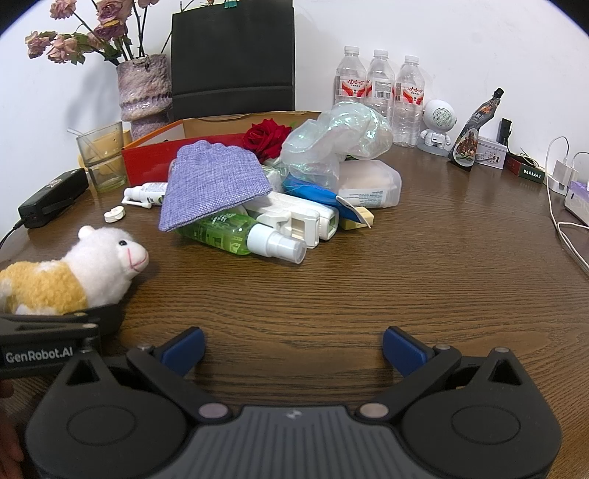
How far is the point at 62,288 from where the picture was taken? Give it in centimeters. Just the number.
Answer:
11.5
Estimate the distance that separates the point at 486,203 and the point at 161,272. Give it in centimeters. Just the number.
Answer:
41.9
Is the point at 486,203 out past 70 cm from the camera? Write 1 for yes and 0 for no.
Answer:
0
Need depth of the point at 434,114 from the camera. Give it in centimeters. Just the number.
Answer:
48.1
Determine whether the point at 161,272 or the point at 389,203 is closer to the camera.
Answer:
point at 161,272
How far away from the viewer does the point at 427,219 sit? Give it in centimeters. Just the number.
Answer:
27.4
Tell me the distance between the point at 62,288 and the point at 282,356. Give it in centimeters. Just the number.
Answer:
13.6
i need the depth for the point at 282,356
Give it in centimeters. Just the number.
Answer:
14.7
